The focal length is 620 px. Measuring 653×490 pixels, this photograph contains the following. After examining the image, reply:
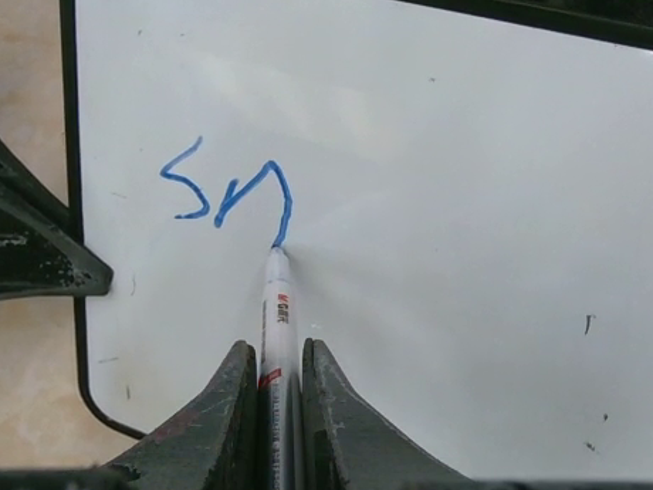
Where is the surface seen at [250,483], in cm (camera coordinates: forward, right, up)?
(10.1, -1.3, -4.0)

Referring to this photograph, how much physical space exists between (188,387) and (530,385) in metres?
0.138

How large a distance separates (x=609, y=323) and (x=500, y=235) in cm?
4.4

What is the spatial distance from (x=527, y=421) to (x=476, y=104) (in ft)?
0.356

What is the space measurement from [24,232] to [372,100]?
142 mm

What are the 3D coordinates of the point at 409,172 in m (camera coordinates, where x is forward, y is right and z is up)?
(0.185, 0.025, 0.021)

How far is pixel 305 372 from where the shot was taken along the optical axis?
124 mm

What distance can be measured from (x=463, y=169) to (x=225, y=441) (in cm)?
12.0

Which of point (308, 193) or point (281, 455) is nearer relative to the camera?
point (281, 455)

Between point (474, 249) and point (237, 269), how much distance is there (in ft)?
0.277

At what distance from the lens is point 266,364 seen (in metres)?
0.139

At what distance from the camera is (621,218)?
0.577ft

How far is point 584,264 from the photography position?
0.184 m

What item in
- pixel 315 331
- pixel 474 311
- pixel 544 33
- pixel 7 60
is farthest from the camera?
pixel 7 60

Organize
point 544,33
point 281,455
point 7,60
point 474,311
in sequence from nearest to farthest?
point 281,455
point 544,33
point 474,311
point 7,60

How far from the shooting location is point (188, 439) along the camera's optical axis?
85 mm

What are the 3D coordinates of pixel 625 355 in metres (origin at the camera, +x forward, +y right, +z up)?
(0.192, 0.092, -0.034)

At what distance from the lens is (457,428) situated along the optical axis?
0.218 metres

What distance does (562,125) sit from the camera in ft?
0.557

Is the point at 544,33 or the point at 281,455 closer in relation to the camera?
the point at 281,455

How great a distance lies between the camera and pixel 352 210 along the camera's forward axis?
197mm

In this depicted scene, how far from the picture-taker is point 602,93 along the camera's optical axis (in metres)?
0.165
